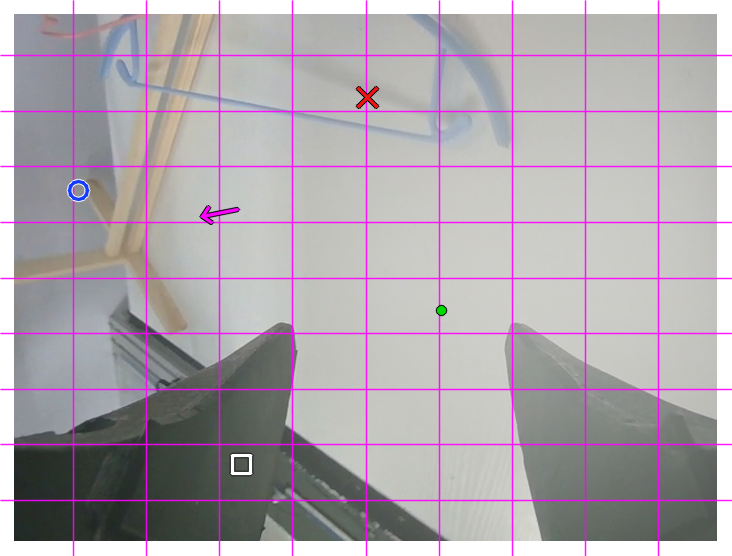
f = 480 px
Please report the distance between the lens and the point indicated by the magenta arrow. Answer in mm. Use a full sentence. The depth of the point indicated by the magenta arrow is 561 mm.
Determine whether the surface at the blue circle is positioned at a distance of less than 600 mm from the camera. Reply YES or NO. NO
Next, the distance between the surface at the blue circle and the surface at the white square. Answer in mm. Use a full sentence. The segment joining the surface at the blue circle and the surface at the white square has a length of 766 mm.
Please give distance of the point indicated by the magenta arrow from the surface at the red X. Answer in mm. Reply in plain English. Straight-line distance, the point indicated by the magenta arrow to the surface at the red X: 281 mm.
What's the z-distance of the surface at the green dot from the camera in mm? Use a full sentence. The camera sees the surface at the green dot at a depth of 363 mm.
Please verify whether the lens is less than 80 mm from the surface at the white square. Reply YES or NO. NO
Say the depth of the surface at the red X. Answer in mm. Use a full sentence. Looking through the camera, the surface at the red X is about 363 mm away.
